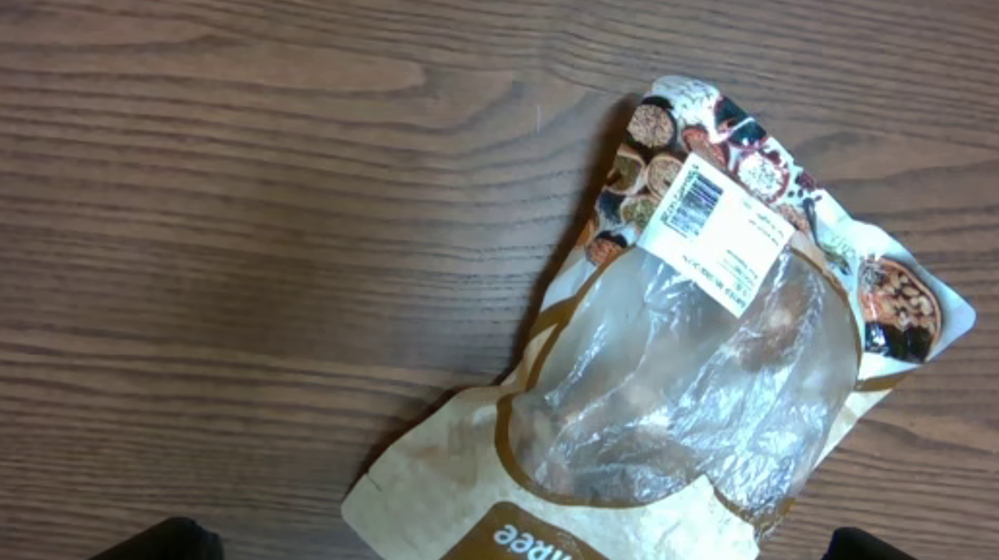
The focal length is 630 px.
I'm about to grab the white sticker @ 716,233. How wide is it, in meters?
Around 0.045 meters.
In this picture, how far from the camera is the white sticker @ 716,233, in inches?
Around 8.5 inches.
